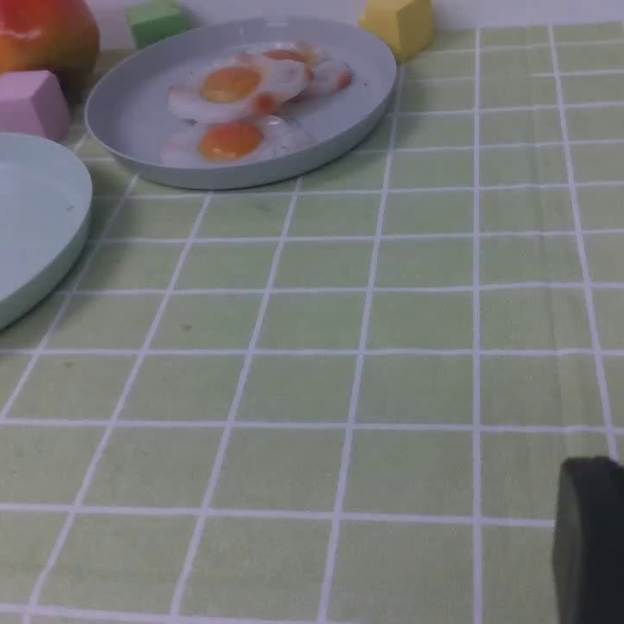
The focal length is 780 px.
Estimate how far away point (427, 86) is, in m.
0.49
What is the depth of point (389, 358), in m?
0.33
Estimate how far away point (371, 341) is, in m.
0.33
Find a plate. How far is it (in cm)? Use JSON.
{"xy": [132, 122], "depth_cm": 48.6}
